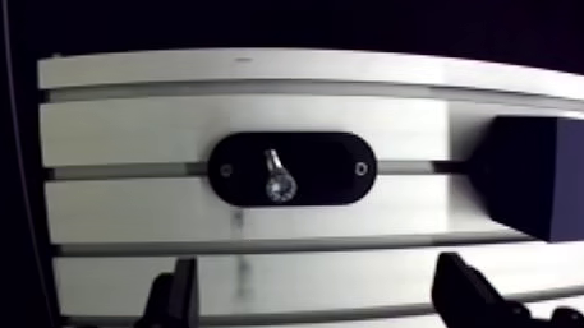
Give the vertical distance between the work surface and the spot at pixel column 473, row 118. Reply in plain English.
It's 0.000m up.

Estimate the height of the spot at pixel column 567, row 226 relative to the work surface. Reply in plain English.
Its height is 0.072m.

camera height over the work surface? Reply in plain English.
It's 0.303m up.

